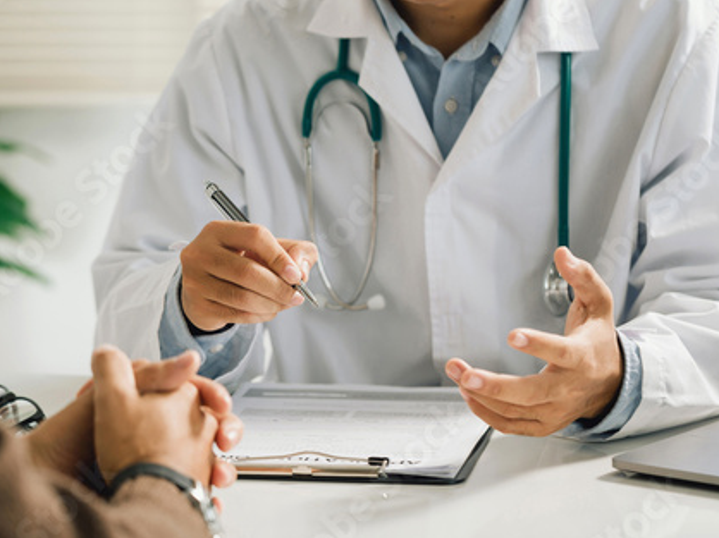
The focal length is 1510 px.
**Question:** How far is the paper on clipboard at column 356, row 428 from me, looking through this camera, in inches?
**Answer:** roughly 48.2 inches

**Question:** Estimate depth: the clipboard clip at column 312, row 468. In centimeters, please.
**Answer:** roughly 113.4 centimeters

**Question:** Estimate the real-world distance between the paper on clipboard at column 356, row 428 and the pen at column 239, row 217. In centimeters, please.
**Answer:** roughly 22.2 centimeters

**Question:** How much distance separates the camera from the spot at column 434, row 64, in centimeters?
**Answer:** roughly 147.5 centimeters

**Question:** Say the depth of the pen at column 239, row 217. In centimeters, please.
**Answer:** roughly 131.6 centimeters

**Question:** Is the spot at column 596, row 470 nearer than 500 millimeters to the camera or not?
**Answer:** no

